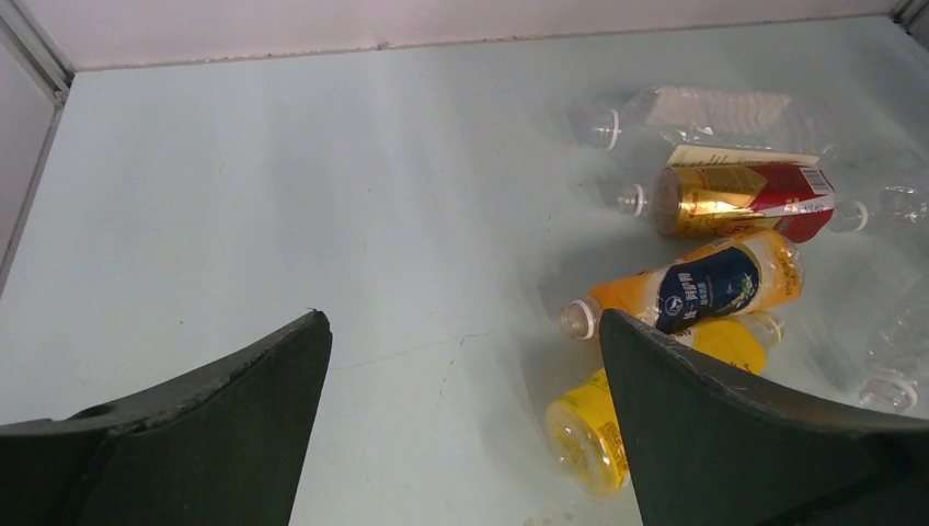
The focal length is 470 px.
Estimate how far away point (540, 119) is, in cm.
53.6
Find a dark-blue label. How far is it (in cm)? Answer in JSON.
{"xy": [708, 289], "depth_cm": 36.8}
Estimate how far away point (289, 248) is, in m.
0.426
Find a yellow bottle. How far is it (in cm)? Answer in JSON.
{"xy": [736, 276], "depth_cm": 37.5}
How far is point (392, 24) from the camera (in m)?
0.585
